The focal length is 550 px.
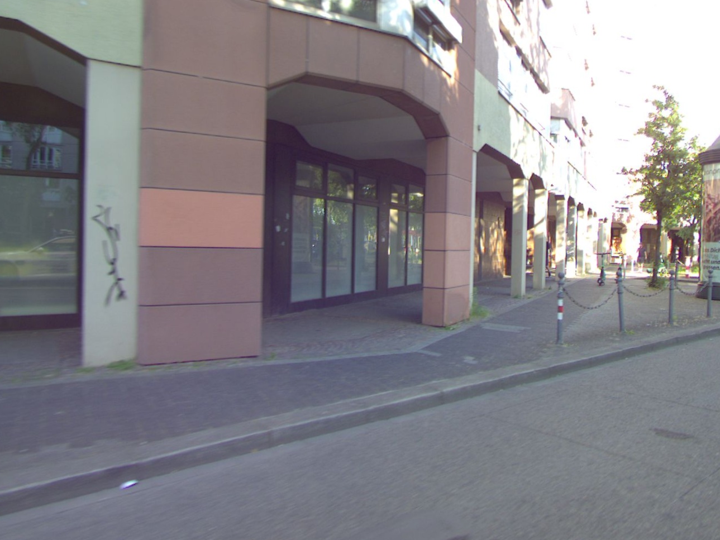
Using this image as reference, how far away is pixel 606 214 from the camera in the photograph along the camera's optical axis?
121 feet

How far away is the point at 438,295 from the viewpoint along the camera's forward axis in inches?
366

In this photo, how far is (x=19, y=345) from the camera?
6889 millimetres

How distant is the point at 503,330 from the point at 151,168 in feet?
19.7

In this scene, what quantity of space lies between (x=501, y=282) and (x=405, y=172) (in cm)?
635

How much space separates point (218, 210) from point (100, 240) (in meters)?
1.25

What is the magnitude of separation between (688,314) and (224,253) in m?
10.7

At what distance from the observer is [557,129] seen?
21.5m

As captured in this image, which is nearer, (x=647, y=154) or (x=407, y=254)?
(x=407, y=254)

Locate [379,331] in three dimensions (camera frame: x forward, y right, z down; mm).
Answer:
(8400, 297, 889)

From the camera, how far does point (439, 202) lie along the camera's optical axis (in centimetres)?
922

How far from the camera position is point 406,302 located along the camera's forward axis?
12.3 m

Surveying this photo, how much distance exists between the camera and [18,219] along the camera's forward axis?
307 inches

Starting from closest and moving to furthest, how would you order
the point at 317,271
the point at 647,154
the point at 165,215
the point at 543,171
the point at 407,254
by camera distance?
1. the point at 165,215
2. the point at 317,271
3. the point at 407,254
4. the point at 543,171
5. the point at 647,154

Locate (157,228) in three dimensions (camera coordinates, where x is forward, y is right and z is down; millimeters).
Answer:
(5991, -2191, -437)

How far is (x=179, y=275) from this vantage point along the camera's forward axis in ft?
20.0

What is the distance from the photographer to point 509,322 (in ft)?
32.8

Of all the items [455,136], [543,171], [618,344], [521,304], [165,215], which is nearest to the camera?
[165,215]

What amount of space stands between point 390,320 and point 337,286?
2194 mm

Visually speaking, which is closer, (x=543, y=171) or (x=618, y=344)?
(x=618, y=344)

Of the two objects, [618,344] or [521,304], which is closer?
[618,344]

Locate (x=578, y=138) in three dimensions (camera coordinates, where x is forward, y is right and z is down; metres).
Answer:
(23.40, 9.34, -5.41)

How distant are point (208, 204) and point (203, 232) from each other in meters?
0.31
